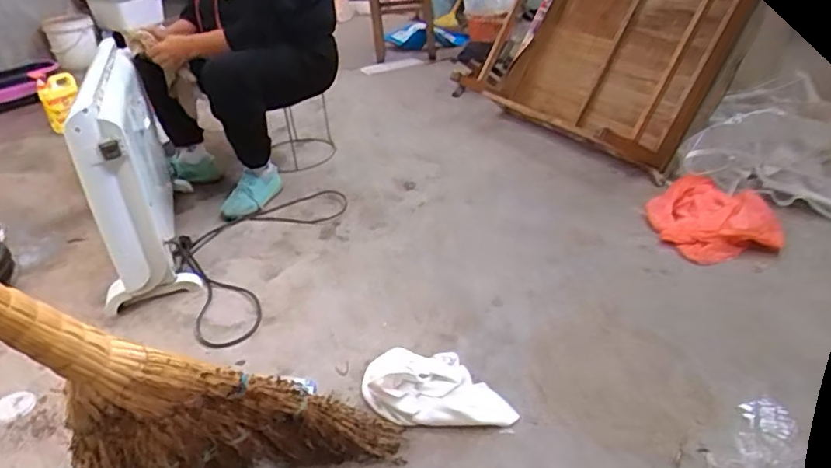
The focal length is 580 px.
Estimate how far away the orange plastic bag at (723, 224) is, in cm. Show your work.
Edge pixels: (646, 219), (778, 219)
Real size ≈ 31.7 cm
Size in pixels = 778 - 646 = 132 px
Distance from the camera = focal length × real size / size in pixels = 580 × 31.7 / 132 = 139.3 cm
